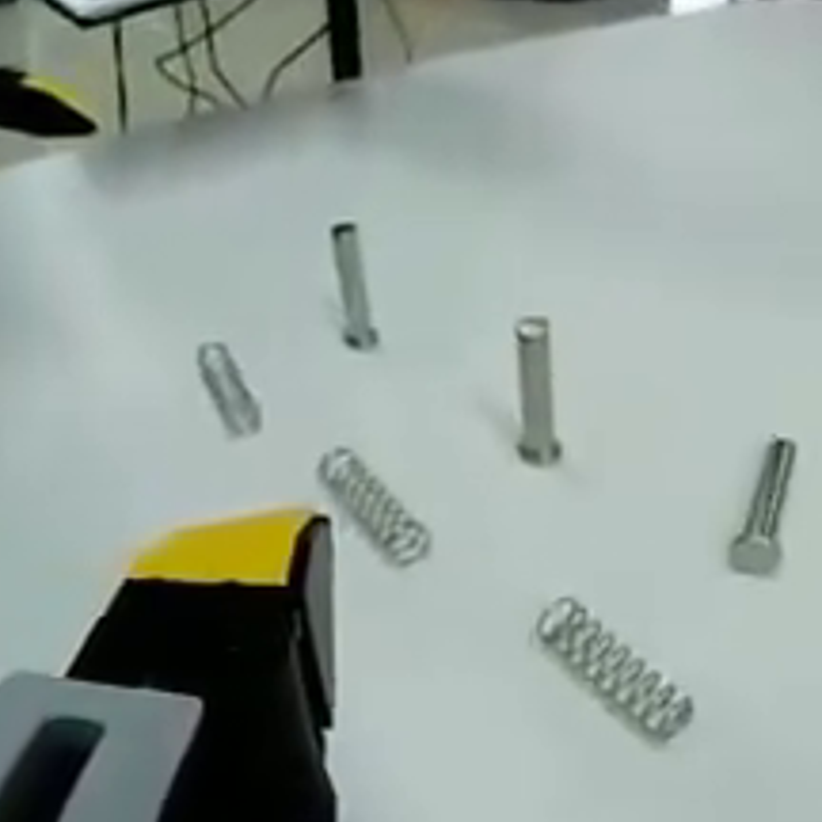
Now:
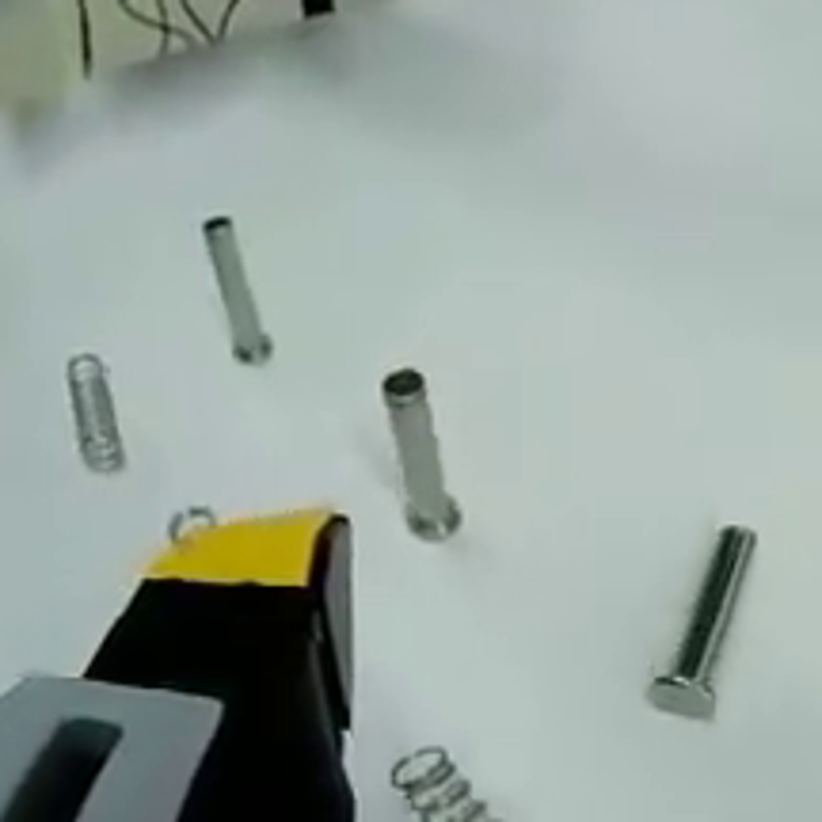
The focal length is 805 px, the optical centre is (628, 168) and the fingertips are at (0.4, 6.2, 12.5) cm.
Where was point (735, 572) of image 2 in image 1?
[784, 468]
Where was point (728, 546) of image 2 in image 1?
[777, 450]
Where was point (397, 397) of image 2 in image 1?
[525, 341]
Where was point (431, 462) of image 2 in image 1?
[545, 401]
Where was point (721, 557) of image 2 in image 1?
[772, 458]
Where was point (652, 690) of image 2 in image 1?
[731, 551]
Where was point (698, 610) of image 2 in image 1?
[759, 494]
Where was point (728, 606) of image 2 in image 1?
[781, 490]
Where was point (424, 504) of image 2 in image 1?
[535, 437]
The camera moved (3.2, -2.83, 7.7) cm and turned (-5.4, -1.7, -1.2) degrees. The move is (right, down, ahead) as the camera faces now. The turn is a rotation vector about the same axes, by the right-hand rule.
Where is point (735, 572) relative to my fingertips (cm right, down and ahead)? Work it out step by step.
Same point in image 1: (784, 468)
Lens distortion: too large to triangulate
Estimated depth ≈ 20.1 cm
Right of the camera ≈ 3.0 cm
Down from the camera ≈ 11.2 cm
Offset = (right, down, depth) − fingertips = (3.0, 11.2, 20.1) − (0.4, 6.2, 12.5) = (2.6, 5.0, 7.6) cm
If I closed now, would that point be between the fingertips? no
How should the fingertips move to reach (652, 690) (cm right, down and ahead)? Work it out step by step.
Same point in image 1: (731, 551)
Lens distortion: too large to triangulate
Estimated depth ≈ 17.3 cm
Right of the camera ≈ 0.6 cm
Down from the camera ≈ 13.3 cm
Offset = (right, down, depth) − fingertips = (0.6, 13.3, 17.3) − (0.4, 6.2, 12.5) = (0.2, 7.1, 4.8) cm
If I closed now, would that point be between the fingertips? no
